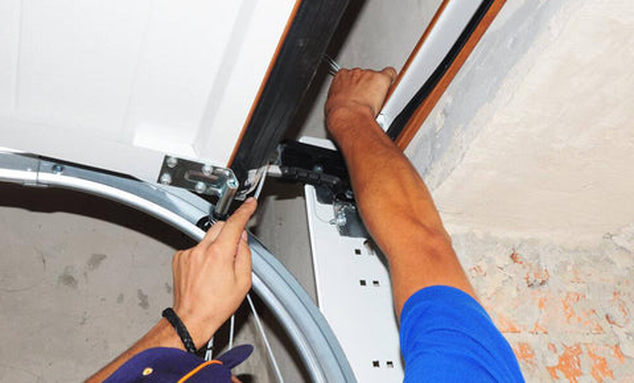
Give me the range from the camera to the black beaded bracelet. Use millimeters. No need to be exact. Leave out the unit.
=> 981
Between the surface at [605, 77] and the surface at [69, 34], which is at greater depth?
=> surface at [605, 77]
What's the camera's distance to the surface at [420, 304], in millimeters? No need to be exact. Leave out the unit.
=> 918
How far away does the surface at [550, 124] sit from the point where this was shot, in millimeters? No need to be exact. Leave out the unit.
=> 1013
